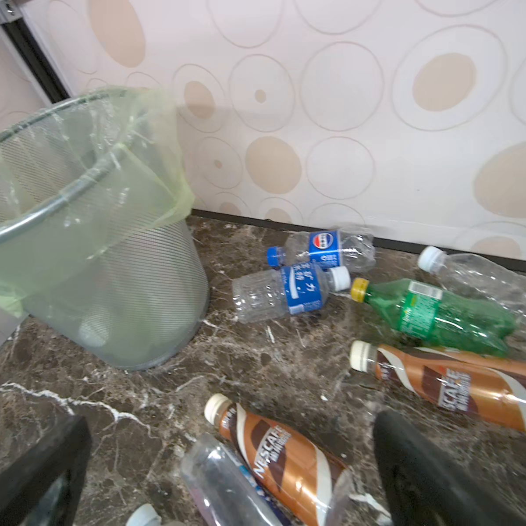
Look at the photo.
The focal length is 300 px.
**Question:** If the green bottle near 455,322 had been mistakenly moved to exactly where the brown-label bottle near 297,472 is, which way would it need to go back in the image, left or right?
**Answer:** right

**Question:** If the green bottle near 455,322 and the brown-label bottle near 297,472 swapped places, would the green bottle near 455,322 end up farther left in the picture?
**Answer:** yes

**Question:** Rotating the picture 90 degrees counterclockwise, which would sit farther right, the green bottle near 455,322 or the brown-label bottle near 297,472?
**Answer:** the brown-label bottle

